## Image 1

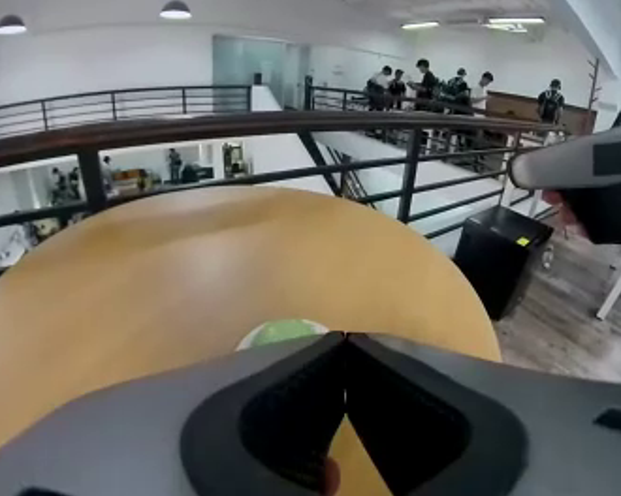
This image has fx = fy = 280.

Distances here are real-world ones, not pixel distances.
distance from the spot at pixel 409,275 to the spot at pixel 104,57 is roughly 673 cm
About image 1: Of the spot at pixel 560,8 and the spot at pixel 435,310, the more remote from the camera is the spot at pixel 560,8.
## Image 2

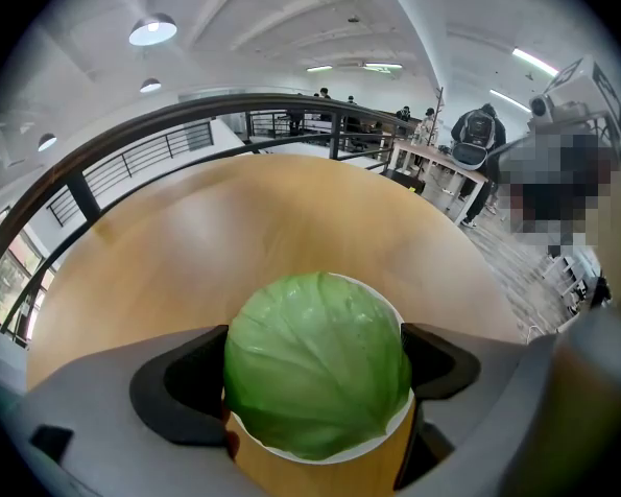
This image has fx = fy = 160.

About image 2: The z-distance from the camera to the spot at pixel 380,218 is 25 cm.
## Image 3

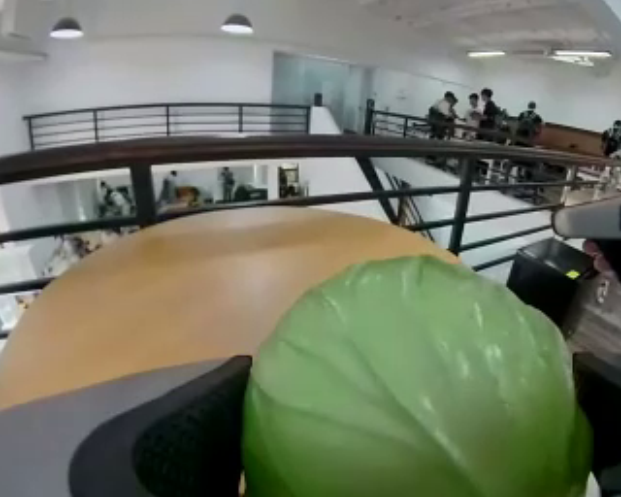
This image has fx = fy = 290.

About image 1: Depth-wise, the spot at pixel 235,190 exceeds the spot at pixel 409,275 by 34 cm.
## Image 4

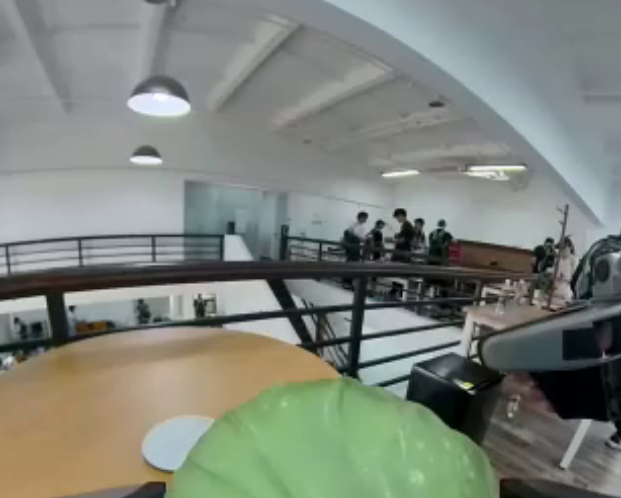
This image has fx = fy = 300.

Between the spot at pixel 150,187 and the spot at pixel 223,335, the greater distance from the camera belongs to the spot at pixel 150,187.
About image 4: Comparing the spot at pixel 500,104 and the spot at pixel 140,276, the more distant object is the spot at pixel 500,104.
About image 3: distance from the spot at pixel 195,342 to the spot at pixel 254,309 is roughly 12 cm
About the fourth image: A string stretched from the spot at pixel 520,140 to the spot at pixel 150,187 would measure 646 cm.
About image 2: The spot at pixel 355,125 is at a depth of 321 cm.
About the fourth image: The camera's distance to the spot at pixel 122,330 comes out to 104 cm.
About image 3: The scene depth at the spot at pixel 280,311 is 57 cm.
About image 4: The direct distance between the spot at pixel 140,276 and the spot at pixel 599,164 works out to 625 cm.
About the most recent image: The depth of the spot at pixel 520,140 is 239 cm.
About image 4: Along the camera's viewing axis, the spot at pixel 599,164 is 394 cm out.
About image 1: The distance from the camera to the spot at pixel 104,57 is 420 cm.
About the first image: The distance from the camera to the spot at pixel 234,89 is 586 cm.
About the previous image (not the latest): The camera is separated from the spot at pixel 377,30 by 581 cm.
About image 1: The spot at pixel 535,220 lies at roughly 136 cm from the camera.
